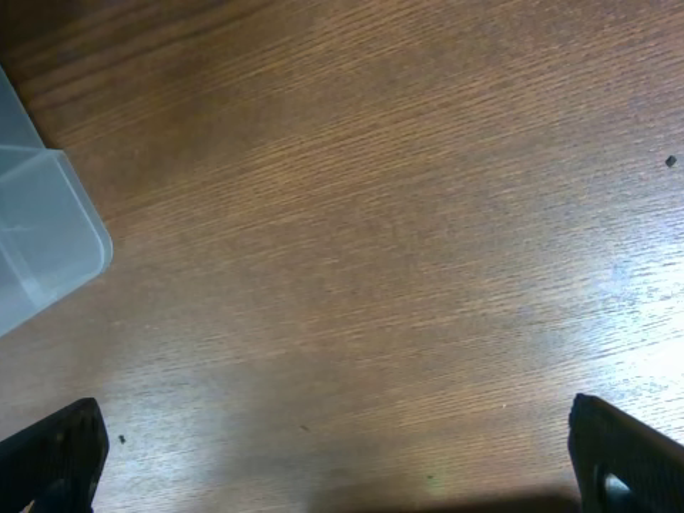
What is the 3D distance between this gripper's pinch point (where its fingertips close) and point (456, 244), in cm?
16.5

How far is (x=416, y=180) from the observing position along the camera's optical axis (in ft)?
0.775

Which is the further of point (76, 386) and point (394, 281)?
point (76, 386)

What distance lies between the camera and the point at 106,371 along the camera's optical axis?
0.298 m

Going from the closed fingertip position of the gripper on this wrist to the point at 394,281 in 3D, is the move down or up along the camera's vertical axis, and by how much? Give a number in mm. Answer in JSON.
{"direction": "up", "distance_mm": 21}

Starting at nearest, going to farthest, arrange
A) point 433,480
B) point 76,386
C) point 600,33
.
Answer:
point 600,33 < point 433,480 < point 76,386

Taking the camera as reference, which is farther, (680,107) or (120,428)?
(120,428)

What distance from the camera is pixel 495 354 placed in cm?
25.5

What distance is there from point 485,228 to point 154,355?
21.3cm

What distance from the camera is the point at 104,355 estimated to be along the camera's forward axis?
0.295m

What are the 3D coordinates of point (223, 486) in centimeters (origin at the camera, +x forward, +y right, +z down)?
(30.8, -8.0, 15.5)

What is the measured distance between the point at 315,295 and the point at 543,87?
155 mm

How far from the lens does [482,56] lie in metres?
0.217

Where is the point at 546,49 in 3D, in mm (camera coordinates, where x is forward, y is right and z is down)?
(212, 93, -95)

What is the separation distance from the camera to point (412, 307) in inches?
10.03

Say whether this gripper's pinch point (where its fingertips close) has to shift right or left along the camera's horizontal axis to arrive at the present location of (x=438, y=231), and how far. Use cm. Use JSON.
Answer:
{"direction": "right", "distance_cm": 5.3}

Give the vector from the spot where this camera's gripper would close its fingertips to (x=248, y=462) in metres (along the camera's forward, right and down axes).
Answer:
(0.205, -0.058, 0.100)

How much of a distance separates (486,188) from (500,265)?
0.041 m

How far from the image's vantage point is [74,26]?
241 millimetres

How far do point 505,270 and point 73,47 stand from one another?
260mm

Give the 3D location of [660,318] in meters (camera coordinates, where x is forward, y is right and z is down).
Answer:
(0.236, 0.160, 0.031)

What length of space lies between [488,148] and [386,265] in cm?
7.8

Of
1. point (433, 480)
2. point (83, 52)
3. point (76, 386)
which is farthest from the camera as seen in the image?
point (76, 386)

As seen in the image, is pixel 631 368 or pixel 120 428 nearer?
pixel 631 368

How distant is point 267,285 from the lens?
26.4 cm

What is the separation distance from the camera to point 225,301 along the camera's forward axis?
0.271m

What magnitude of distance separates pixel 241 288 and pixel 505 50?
183mm
